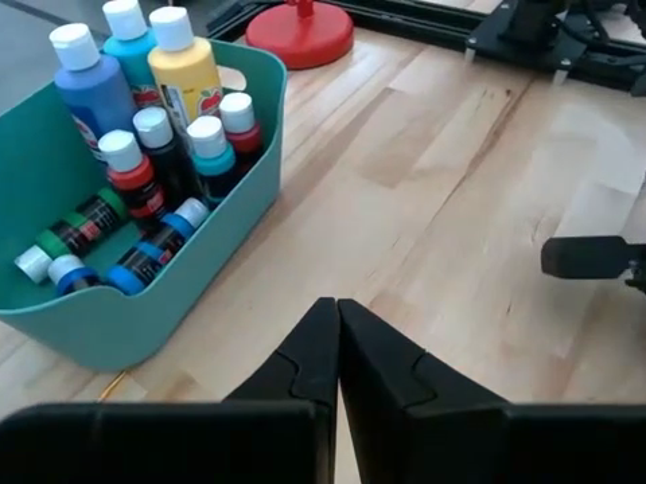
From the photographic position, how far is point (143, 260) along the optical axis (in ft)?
1.10

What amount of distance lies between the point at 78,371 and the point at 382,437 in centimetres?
31.7

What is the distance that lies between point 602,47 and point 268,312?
496mm

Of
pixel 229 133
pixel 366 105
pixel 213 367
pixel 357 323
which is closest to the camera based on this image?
pixel 357 323

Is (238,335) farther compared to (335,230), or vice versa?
(335,230)

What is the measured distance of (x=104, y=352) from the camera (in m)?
0.27

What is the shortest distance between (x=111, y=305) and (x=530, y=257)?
31.6 centimetres

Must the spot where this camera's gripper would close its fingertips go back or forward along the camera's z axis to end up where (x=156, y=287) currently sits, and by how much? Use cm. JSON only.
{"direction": "forward", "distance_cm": 16.1}

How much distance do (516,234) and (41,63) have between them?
9.594ft

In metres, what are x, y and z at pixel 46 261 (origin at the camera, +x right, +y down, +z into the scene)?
(-0.229, 0.016, 0.346)

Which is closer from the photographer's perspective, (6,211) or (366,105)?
(6,211)

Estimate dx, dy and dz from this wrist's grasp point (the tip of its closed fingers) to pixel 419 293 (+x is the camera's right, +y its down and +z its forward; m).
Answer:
(0.071, 0.020, 0.235)

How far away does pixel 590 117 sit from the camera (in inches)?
18.81

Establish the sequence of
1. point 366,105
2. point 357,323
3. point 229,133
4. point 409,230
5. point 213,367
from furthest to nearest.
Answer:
point 366,105
point 409,230
point 229,133
point 213,367
point 357,323

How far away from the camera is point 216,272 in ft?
1.15

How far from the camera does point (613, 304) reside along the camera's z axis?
33.4 cm

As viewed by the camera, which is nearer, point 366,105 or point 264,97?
point 264,97

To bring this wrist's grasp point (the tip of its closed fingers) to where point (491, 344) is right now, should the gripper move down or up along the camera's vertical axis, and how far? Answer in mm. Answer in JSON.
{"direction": "down", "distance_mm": 53}

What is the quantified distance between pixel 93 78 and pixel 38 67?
8.866 feet

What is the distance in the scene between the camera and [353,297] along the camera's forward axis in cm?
34.5

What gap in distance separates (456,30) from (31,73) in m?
2.64

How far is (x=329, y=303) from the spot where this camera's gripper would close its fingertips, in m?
0.009

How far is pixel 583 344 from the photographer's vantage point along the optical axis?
31.4 cm

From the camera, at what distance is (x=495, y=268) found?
359mm

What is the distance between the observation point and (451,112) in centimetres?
49.5

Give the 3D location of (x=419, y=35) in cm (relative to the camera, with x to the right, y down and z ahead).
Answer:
(12.8, -27.8, 59.5)

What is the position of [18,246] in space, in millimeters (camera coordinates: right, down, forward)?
(-256, 4, 348)
